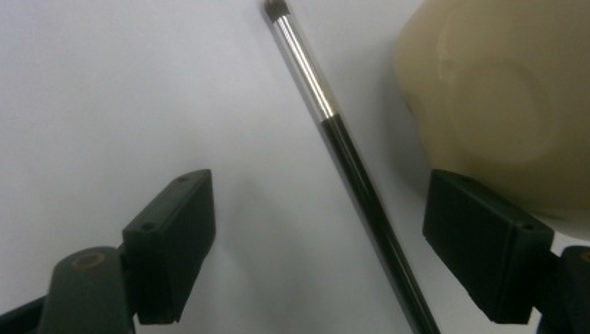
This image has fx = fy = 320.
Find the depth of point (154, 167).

Point (154, 167) sits 11.4 cm from the camera.

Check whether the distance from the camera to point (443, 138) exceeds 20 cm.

nope

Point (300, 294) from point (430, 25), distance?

Between point (300, 294) and point (430, 25), the distance is 10.3 cm.

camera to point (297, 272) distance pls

The depth at point (297, 272) is 12.0 cm.

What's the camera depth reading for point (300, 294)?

Seen from the camera, point (300, 294) lies at a depth of 12.0 cm.

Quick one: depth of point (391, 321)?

Measured from the camera, point (391, 321) is 12.5 cm away.

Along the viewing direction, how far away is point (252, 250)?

Point (252, 250) is at a depth of 11.8 cm.

